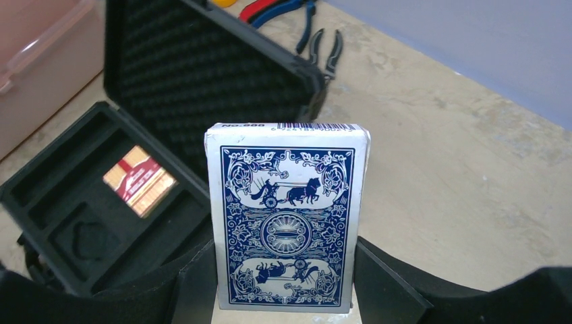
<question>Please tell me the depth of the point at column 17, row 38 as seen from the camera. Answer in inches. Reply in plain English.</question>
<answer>The depth of the point at column 17, row 38 is 16.6 in.</answer>
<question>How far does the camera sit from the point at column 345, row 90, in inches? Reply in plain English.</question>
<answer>Along the camera's viewing axis, the point at column 345, row 90 is 19.8 in out.</answer>
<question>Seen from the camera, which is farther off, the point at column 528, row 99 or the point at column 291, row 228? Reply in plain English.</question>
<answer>Looking at the point at column 528, row 99 and the point at column 291, row 228, the one further back is the point at column 528, row 99.</answer>
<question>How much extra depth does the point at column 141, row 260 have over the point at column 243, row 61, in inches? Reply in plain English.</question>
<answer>Taking the point at column 243, row 61 as the reference, the point at column 141, row 260 is farther away by 2.8 in.</answer>
